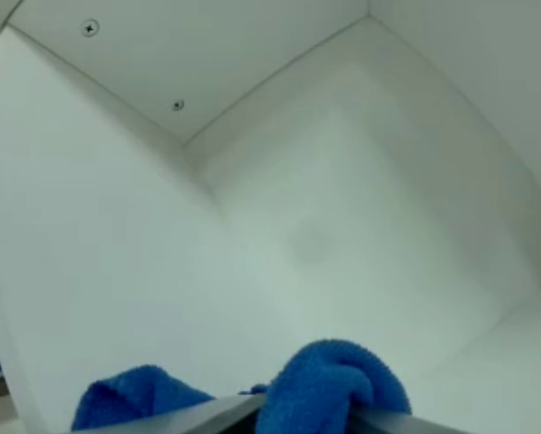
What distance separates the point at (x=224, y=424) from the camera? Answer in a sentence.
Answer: Measured from the camera, the point at (x=224, y=424) is 7.2 centimeters away.
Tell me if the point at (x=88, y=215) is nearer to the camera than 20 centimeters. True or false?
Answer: True.
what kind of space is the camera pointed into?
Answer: It's pointed into a plain white box-like space with flat panels, like the inside of a cabinet or shelf unit.
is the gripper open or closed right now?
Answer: It looks closed, pinching some blue cloth.
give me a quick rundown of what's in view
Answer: The wrist camera is looking into a white, box-like space with smooth panels, and two screw heads show on the panel at the upper left. At the bottom edge, the gripper is holding a fuzzy blue cloth. The space otherwise looks empty.
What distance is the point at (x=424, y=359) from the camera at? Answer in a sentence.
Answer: The point at (x=424, y=359) sits 21.2 centimeters from the camera.
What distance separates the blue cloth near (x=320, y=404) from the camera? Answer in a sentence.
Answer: The distance between the camera and the blue cloth near (x=320, y=404) comes out to 7.0 centimeters.
